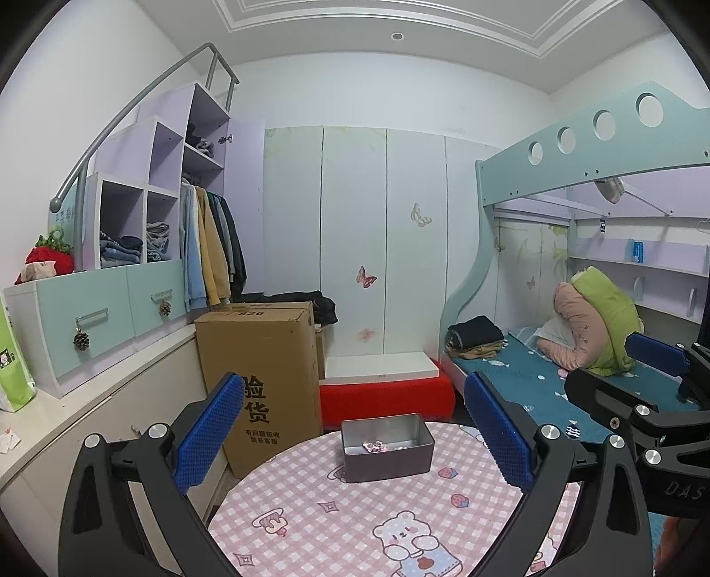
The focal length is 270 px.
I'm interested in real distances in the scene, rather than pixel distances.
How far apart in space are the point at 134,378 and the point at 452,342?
1.57 meters

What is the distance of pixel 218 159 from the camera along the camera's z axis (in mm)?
1383

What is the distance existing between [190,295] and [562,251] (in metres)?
2.46

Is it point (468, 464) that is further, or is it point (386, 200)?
point (386, 200)

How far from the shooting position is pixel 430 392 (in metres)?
1.44

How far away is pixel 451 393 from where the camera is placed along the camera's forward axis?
1.46 metres

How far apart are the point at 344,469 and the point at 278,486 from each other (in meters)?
0.12

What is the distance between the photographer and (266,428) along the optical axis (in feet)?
3.33

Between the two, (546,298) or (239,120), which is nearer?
(239,120)

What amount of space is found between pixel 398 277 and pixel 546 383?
107.2 cm

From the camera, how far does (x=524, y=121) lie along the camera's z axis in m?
1.55

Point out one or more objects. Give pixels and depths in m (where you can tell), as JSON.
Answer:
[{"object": "open grey rectangular metal tin", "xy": [387, 446]}, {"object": "pink checked bear-print cloth", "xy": [337, 511], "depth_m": 0.311}]

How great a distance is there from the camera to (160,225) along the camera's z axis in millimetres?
911

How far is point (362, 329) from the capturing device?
1.74 meters

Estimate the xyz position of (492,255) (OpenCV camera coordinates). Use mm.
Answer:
(921, -283, 1689)

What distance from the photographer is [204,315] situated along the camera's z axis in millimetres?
993

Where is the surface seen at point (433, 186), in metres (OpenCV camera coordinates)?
(0.487, -0.706, 1.604)

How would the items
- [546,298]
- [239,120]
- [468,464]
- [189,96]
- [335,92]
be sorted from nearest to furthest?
1. [468,464]
2. [189,96]
3. [239,120]
4. [335,92]
5. [546,298]
